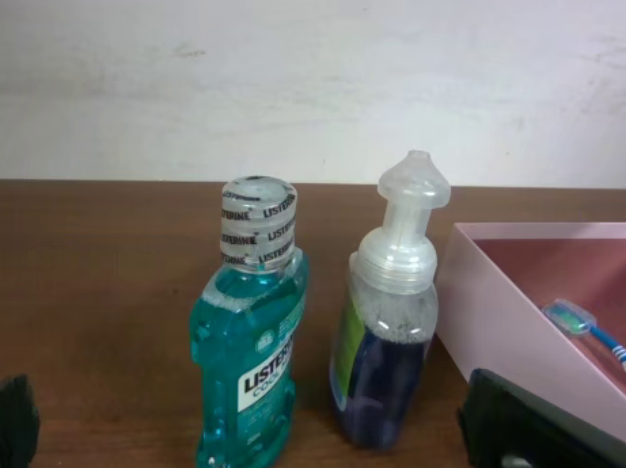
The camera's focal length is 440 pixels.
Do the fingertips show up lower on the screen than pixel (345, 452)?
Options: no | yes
no
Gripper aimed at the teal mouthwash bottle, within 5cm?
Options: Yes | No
Yes
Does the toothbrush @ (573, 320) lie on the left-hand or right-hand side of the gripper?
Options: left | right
right
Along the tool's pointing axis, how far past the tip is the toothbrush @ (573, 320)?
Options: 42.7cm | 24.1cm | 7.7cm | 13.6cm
24.1cm
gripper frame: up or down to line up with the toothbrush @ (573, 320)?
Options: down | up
down
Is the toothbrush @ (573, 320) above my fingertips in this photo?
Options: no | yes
yes
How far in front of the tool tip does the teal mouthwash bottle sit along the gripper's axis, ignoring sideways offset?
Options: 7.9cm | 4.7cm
7.9cm
